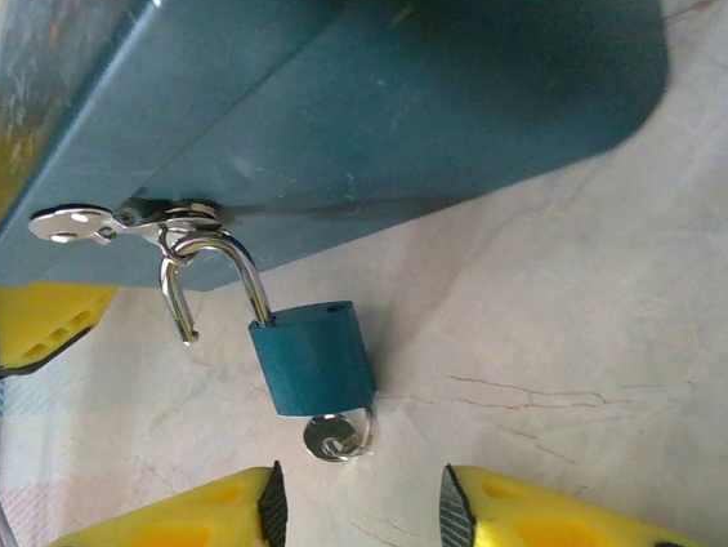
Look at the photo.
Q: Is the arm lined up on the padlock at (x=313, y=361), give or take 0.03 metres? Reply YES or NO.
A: YES
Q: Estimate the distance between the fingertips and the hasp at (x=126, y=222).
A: 6.9 centimetres
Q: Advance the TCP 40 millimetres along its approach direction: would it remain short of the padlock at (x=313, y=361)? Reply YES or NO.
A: NO
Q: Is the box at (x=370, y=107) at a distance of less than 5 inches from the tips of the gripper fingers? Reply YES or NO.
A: YES
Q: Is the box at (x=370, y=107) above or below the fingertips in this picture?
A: above
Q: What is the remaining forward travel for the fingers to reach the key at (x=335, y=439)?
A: 3.1 centimetres
